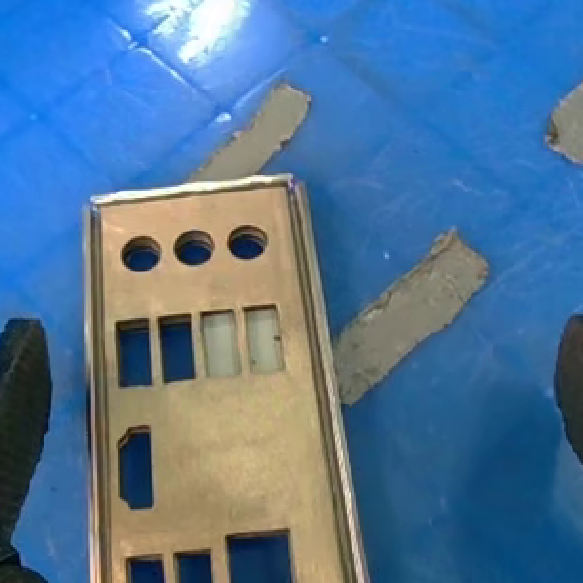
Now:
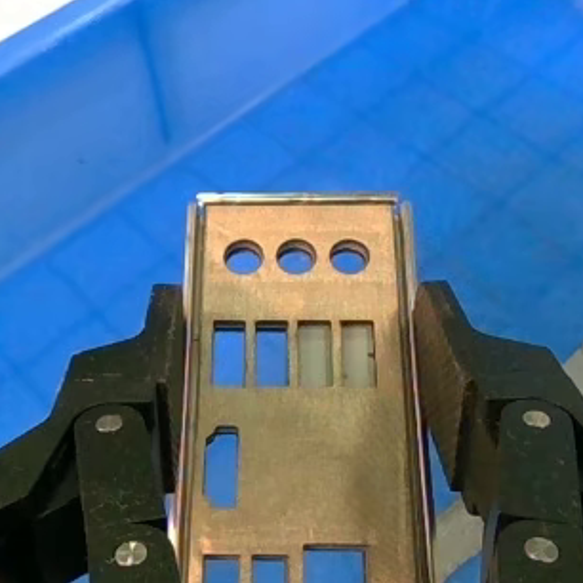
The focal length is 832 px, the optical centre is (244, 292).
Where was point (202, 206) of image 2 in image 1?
moved
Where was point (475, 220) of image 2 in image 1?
out of view
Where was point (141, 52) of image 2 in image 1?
out of view
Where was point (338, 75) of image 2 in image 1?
out of view
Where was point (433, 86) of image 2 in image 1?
out of view
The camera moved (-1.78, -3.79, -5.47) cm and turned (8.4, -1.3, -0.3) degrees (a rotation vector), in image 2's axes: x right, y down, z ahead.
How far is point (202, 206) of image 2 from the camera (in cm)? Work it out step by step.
Match in image 1: it moved, so can't triangulate
Depth by eye: about 18.2 cm
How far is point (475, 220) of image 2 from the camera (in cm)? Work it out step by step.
Match in image 1: out of view, so can't triangulate
Depth by eye: about 28.4 cm
